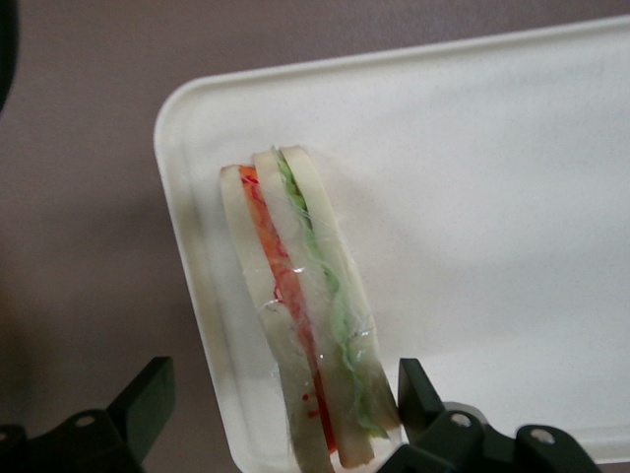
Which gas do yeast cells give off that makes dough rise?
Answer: Yeast gives off carbon dioxide, which makes the dough rise.
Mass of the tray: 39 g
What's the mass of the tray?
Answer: The tray's mass is 39 g.
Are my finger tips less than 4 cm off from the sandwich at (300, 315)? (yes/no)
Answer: Yes.
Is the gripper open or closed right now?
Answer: The gripper is open, with a wide gap between its two black fingers.
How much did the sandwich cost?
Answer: I can't tell the price of the sandwich from the photo.
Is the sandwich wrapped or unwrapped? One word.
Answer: Wrapped
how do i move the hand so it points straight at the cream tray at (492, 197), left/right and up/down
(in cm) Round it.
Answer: Right 11 cm / up 7 cm.
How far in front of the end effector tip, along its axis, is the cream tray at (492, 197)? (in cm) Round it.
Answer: Around 6 cm.
